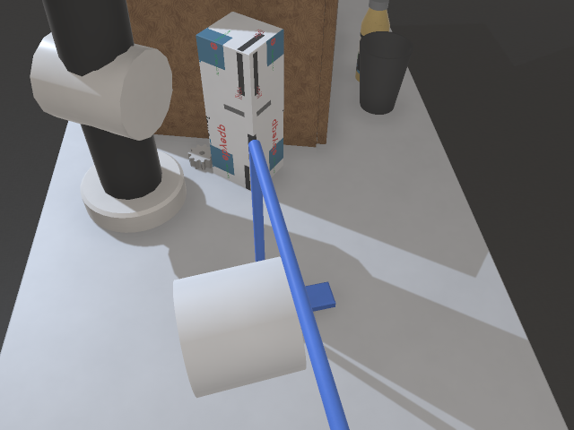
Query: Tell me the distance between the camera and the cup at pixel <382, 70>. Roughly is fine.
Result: 0.77 m
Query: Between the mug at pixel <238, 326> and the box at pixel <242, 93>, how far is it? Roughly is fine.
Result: 0.34 m
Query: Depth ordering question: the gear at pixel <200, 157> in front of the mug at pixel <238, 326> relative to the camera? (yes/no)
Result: no
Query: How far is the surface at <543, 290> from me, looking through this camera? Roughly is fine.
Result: 1.41 m
